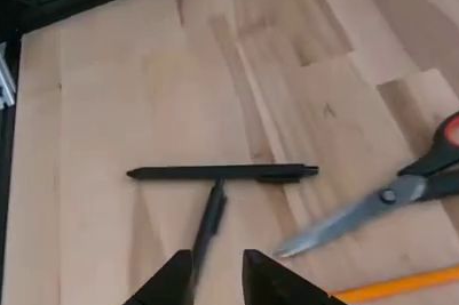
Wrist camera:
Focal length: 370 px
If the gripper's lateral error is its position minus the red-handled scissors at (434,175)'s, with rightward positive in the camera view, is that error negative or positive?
negative

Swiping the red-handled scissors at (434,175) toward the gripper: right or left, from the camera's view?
left

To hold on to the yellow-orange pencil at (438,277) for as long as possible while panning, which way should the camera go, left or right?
right

